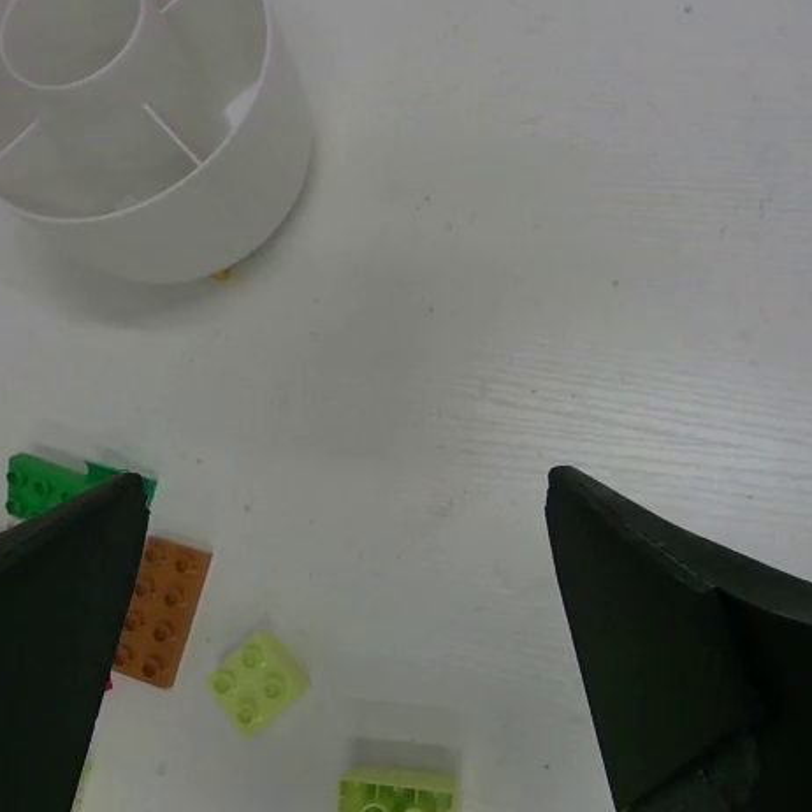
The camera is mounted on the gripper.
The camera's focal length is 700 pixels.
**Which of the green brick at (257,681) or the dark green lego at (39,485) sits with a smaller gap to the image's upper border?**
The dark green lego

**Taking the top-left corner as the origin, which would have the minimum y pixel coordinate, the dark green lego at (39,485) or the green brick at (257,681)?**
The dark green lego

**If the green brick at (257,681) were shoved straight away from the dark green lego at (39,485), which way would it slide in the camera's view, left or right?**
Right

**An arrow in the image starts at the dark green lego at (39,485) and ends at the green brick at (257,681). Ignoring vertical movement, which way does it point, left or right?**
Right

